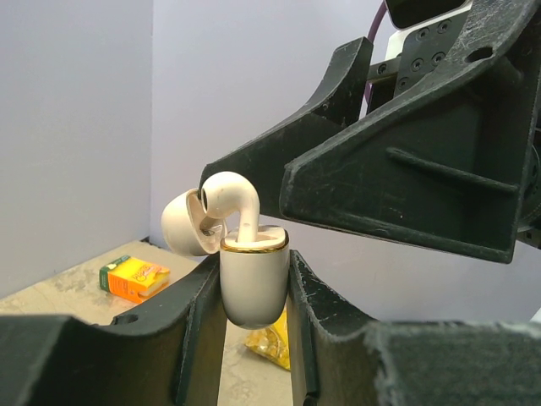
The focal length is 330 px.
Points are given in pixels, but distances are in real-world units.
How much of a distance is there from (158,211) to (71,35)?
0.45 metres

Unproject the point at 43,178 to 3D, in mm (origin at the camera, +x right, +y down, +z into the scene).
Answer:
(-435, -52, 611)

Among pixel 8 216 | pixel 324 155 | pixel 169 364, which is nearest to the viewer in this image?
pixel 169 364

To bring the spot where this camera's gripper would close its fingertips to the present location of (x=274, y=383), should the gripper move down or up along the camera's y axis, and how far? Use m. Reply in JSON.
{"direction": "down", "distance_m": 0.247}

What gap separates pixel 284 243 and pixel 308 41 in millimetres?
625

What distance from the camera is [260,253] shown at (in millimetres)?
101

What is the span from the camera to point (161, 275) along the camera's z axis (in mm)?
651

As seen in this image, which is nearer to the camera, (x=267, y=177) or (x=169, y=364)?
(x=169, y=364)

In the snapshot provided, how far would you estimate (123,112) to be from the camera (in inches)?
29.25

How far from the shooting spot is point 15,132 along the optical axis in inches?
21.61

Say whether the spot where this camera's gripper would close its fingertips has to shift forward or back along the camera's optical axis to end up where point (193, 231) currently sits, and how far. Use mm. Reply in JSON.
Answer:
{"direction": "back", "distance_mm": 49}

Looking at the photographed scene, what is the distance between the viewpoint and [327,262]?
0.73 m

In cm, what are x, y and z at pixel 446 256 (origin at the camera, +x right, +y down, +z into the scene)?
(33.2, 9.9, 63.6)

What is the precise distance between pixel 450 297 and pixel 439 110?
656 millimetres

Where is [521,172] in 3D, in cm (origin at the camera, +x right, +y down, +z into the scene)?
(7.9, -1.1, 10.5)

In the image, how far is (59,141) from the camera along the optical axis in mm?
622

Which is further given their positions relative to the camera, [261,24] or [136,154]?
[136,154]

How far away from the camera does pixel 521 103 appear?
0.11 m

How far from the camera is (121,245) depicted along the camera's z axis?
0.83 m

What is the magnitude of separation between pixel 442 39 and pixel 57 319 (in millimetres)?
170

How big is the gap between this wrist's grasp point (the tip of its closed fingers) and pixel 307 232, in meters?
0.59

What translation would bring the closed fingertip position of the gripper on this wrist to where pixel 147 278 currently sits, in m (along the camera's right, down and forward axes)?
(-0.239, 0.116, 0.483)

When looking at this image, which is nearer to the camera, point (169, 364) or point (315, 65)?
point (169, 364)

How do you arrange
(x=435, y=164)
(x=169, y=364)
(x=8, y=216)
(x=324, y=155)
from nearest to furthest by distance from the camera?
(x=169, y=364) → (x=324, y=155) → (x=435, y=164) → (x=8, y=216)

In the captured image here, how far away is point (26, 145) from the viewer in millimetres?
569

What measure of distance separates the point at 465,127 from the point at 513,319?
2.225 ft

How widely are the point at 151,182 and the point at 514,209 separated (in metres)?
0.88
